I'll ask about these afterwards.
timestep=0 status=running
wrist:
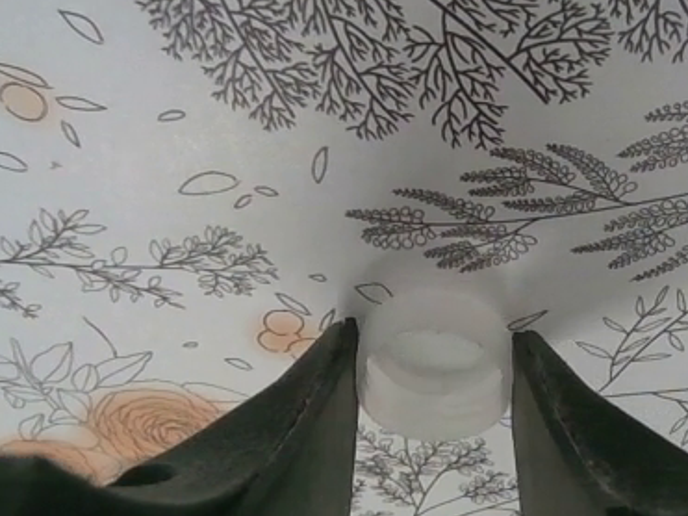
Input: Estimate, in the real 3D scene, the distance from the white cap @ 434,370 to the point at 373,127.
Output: Around 5.2 centimeters
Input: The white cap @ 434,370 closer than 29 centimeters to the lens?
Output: Yes
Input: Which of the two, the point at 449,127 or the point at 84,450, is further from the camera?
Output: The point at 84,450
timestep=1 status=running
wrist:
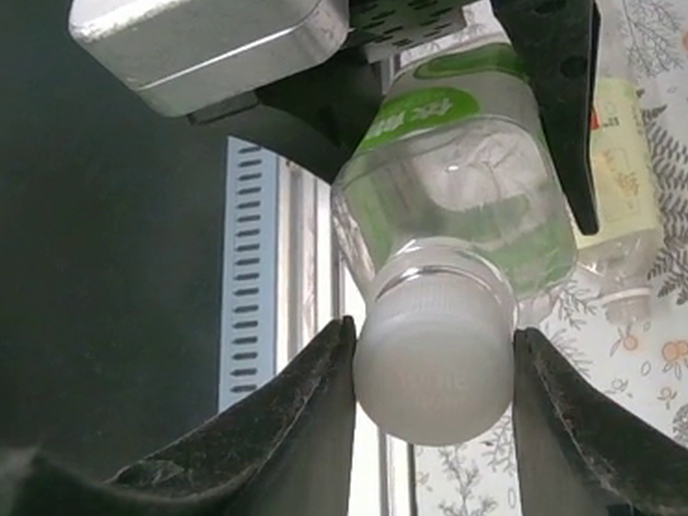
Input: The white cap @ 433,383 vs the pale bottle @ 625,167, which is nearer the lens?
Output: The white cap
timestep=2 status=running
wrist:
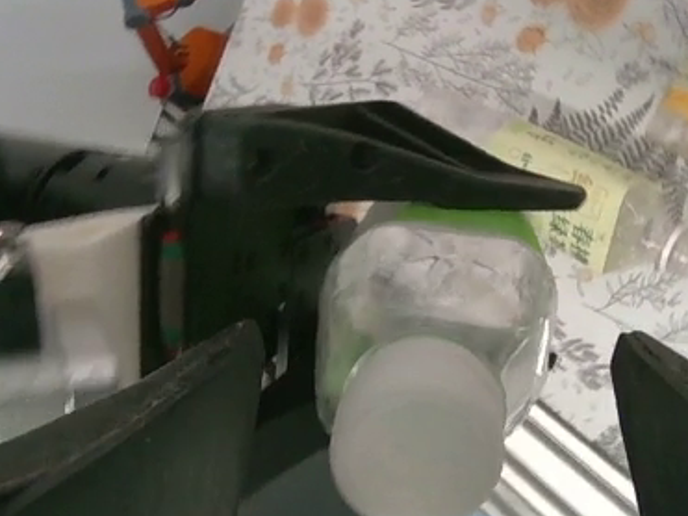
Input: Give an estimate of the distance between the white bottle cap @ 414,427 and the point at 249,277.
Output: Around 8.9 centimeters
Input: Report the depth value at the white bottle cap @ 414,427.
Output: Around 13.0 centimeters
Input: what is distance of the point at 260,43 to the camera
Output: Around 71.4 centimeters
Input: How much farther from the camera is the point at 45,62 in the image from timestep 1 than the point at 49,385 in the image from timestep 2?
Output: 51.1 centimeters
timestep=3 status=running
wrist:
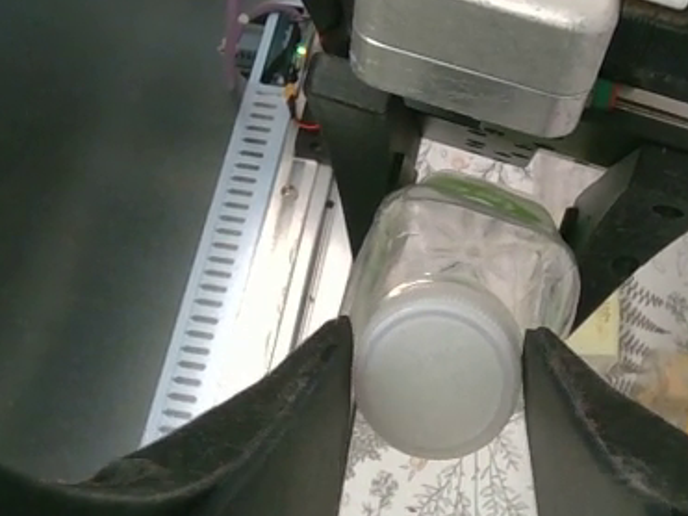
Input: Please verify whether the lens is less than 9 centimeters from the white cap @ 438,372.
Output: No
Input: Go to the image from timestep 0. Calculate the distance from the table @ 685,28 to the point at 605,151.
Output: Around 2.3 centimeters
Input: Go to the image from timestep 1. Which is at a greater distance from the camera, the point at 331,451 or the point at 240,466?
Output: The point at 331,451
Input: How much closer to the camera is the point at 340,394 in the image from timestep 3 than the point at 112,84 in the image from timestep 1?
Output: 49.2 centimeters
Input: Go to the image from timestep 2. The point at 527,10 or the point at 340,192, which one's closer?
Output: The point at 340,192
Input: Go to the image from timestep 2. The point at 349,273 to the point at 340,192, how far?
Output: Around 2.7 centimeters
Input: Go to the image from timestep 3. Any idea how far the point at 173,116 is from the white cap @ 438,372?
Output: Around 49.0 centimeters
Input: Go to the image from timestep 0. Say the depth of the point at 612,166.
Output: Around 11.8 centimeters
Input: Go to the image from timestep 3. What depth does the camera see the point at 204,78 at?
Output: Around 59.7 centimeters
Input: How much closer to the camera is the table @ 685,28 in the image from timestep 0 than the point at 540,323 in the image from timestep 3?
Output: 6.4 centimeters
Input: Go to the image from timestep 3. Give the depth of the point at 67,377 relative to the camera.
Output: Around 51.5 centimeters
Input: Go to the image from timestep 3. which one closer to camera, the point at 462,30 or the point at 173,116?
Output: The point at 462,30
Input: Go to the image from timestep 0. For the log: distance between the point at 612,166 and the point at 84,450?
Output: Around 15.0 centimeters
